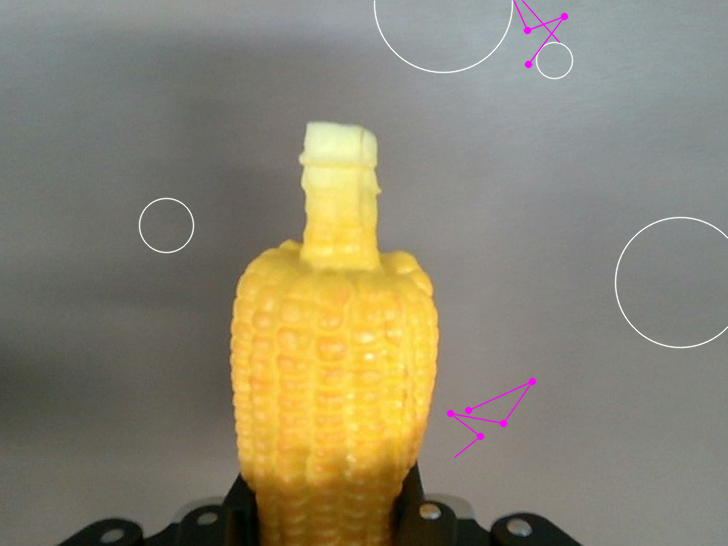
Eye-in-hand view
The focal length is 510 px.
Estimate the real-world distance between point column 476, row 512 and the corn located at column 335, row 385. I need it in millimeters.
About 305 millimetres, straight-line.
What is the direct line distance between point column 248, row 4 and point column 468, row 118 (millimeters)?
My estimate is 118 millimetres.
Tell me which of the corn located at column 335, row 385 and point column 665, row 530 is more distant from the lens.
Point column 665, row 530 lies farther out.
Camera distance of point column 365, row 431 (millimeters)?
Its depth is about 110 millimetres.
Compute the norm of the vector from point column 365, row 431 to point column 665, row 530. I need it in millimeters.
367 millimetres or so.
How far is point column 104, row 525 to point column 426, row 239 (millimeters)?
It comes to 208 millimetres.
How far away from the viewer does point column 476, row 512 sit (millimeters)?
Around 359 millimetres.
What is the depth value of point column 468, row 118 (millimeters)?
Around 256 millimetres.
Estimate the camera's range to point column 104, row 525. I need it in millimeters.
It's 108 millimetres away.
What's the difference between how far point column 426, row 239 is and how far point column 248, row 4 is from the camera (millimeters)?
It's 42 millimetres deeper.
